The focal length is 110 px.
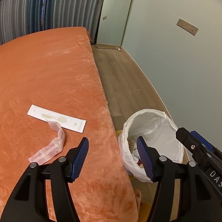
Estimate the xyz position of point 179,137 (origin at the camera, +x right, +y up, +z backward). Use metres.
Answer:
(0.095, -0.036, -0.121)

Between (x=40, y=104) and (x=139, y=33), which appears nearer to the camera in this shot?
(x=40, y=104)

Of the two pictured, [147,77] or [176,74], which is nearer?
[176,74]

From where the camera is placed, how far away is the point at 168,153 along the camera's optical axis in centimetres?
37.0

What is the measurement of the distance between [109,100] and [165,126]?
2.331 feet

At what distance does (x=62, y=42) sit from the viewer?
2.059 feet

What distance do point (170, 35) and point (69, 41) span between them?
997 millimetres

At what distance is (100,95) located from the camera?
0.407 metres

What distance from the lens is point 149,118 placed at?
0.397 meters

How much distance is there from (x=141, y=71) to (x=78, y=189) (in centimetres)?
148.8

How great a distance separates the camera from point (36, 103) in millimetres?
320

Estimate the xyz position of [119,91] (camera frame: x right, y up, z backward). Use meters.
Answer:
(0.094, 0.211, -1.139)

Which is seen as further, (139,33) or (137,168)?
(139,33)

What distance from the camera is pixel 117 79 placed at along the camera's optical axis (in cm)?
125.6

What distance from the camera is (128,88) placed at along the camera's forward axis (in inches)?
47.20

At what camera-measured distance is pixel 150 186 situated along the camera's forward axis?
655mm

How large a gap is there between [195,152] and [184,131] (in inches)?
1.38
